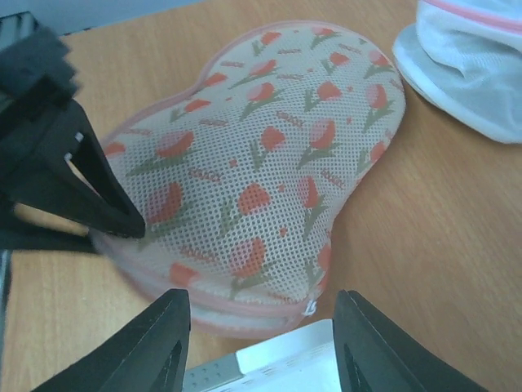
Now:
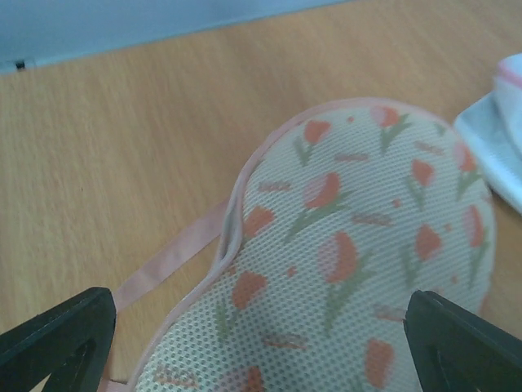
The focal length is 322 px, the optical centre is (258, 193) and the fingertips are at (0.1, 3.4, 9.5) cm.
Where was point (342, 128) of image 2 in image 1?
[288, 36]
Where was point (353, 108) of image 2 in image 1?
[301, 26]
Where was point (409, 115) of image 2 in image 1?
[340, 32]
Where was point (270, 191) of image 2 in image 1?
[228, 66]
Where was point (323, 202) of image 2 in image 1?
[261, 72]
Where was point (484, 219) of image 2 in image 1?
[388, 95]
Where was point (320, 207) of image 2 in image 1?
[258, 75]
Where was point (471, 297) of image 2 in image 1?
[363, 139]
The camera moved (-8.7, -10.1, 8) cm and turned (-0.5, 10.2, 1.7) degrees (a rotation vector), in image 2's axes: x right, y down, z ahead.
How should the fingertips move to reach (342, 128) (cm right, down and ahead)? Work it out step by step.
In image 1: (288, 36)
Lens distortion: small
With the camera's turn undone = (288, 36) rotated by (0.5, -10.2, -1.7) degrees = (226, 32)
Shift in x = 226 - 342 = -116 px
Pixels from centre = 226 - 258 = -32 px
Depth = (focal length × move right - pixels from centre × move ahead) / shift = (322 × (-8.7) - (-32) × 8) / (-116) = (-2801.4 - (-256)) / (-116) = -2545.4 / (-116) = 21.9 cm
Right of the camera = (x - centre x) × depth / focal length = (342 - 258) × 21.9 / 322 = 5.7 cm
Down from the camera = (y - centre y) × depth / focal length = (128 - 193) × 21.9 / 322 = -4.4 cm
From the fingertips = (right, down, depth) - fingertips = (5.7, -4.4, 21.9) - (0.1, 3.4, 9.5) = (5.6, -7.8, 12.4) cm
Between the fingers? no
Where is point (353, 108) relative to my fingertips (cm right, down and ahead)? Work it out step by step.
In image 1: (301, 26)
Lens distortion: small
With the camera's turn undone = (301, 26) rotated by (0.5, -10.2, -1.7) degrees = (238, 23)
Shift in x = 238 - 353 = -115 px
Pixels from centre = 238 - 258 = -20 px
Depth = (focal length × move right - pixels from centre × move ahead) / shift = (322 × (-8.7) - (-20) × 8) / (-115) = (-2801.4 - (-160)) / (-115) = -2641.4 / (-115) = 23.0 cm
Right of the camera = (x - centre x) × depth / focal length = (353 - 258) × 23.0 / 322 = 6.8 cm
Down from the camera = (y - centre y) × depth / focal length = (108 - 193) × 23.0 / 322 = -6.1 cm
From the fingertips = (right, down, depth) - fingertips = (6.8, -6.1, 23.0) - (0.1, 3.4, 9.5) = (6.7, -9.5, 13.5) cm
Between the fingers? no
